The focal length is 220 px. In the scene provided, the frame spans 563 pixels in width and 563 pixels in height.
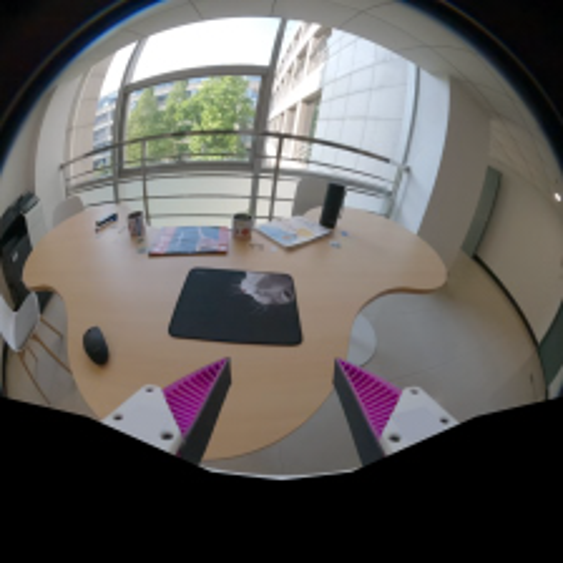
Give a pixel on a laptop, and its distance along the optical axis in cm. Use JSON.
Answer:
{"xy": [297, 232], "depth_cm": 87.1}

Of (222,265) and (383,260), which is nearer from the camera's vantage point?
(222,265)

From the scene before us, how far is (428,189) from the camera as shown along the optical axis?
5.345 ft

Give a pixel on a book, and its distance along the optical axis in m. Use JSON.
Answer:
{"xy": [187, 242], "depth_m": 0.713}

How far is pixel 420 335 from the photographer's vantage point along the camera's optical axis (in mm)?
1566

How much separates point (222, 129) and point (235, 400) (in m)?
2.046

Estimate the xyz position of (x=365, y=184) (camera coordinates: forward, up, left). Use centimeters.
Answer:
(211.9, 104.9, -91.5)

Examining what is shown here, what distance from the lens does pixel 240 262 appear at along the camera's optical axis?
66.7cm

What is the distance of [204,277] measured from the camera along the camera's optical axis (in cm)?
58.5

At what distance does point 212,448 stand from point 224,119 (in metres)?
2.183

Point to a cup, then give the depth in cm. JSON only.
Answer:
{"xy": [245, 227], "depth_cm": 74.4}

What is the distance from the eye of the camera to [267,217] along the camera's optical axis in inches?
84.07

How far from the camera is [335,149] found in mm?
1840

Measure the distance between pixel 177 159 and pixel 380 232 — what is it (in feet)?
6.150

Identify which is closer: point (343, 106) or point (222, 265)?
point (222, 265)

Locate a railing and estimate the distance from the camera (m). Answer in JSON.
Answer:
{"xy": [227, 167], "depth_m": 1.851}

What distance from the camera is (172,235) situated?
29.19 inches

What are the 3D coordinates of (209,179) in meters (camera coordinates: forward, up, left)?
(1.874, 0.969, 0.690)

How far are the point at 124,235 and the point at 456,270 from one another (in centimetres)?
401.8

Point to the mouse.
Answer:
[96, 345]

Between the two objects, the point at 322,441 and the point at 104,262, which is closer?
the point at 104,262

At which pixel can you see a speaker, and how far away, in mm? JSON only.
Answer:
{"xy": [333, 207], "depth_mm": 928}

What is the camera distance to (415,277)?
2.483 feet
